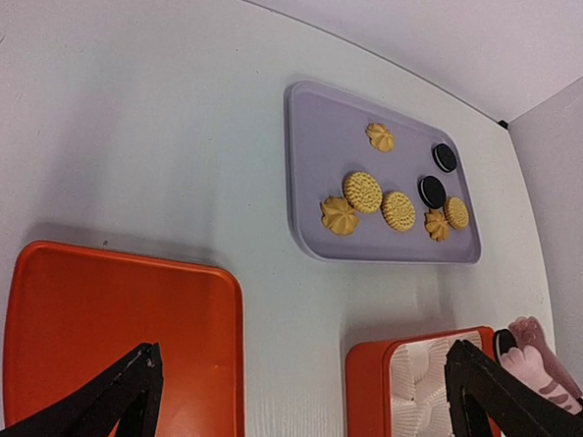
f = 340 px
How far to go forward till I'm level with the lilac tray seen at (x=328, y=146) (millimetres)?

306 millimetres

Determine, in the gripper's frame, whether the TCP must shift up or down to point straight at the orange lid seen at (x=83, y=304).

Down

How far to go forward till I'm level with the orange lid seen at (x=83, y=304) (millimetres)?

87 millimetres

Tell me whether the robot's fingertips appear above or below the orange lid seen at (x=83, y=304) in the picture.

Below

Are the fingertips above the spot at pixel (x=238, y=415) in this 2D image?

Yep

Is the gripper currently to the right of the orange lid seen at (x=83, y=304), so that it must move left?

Yep

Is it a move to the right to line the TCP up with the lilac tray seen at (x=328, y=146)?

Yep

